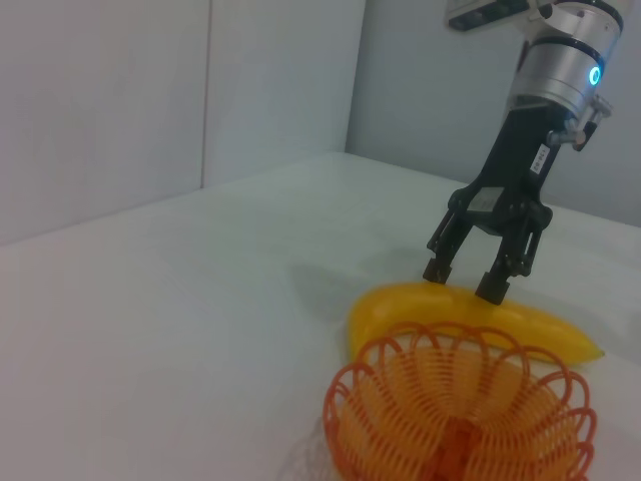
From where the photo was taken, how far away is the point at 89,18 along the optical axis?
547 millimetres

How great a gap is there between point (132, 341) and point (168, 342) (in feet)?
0.08

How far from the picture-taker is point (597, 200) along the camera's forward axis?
2.975 ft

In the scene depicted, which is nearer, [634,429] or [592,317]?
[634,429]

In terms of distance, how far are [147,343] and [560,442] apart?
275mm

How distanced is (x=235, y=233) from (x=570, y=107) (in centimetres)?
34.4

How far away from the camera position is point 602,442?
0.40 m

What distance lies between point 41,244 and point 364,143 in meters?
0.63

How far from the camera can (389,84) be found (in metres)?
1.01

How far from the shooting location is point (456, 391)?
1.217 feet

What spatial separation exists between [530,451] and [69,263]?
1.314ft

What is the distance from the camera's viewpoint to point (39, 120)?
535mm

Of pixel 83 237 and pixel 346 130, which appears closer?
pixel 83 237

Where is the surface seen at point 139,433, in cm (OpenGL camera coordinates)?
(-10.0, -10.9, -35.3)

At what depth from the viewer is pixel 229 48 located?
2.373 ft

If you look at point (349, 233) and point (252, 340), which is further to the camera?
point (349, 233)

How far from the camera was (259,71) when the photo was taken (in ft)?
2.58

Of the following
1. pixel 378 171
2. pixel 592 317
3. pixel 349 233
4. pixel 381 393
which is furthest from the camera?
pixel 378 171

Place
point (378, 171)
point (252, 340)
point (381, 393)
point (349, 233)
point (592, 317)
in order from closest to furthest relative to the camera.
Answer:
point (381, 393), point (252, 340), point (592, 317), point (349, 233), point (378, 171)

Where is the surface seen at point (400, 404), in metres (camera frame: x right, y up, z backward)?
(0.050, -0.094, -0.357)

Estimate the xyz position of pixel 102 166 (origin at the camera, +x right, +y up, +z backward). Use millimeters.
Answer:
(-211, 76, -614)

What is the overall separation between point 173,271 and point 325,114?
501 millimetres

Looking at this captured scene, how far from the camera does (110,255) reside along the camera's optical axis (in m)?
0.56
